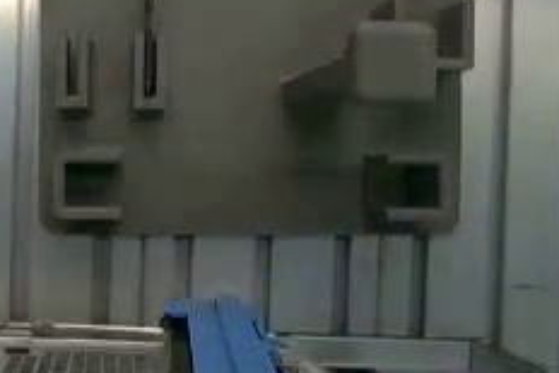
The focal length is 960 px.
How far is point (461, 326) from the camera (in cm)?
48.5
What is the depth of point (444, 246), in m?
0.48
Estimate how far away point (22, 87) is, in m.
0.47
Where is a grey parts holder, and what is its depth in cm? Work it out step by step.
Location: (256, 18)
Opposite edges: (43, 9), (471, 13)
Size in pixels = sqrt((471 - 43)**2 + (13 - 9)**2) = 428 px
True size ~ 20.2 cm
Distance = focal length * true size / size in pixels = 960 * 20.2 / 428 = 45.3 cm
